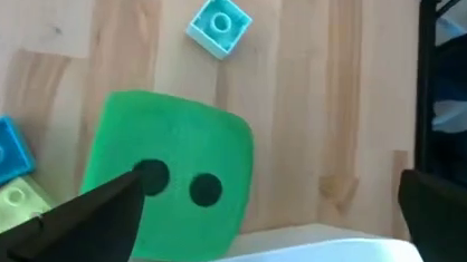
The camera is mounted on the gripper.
Estimate the camera-relative 3D coordinates of the green die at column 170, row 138. Units: centimeters. Axes: x forward, y left, z up.
(17.2, 3.4, -0.8)
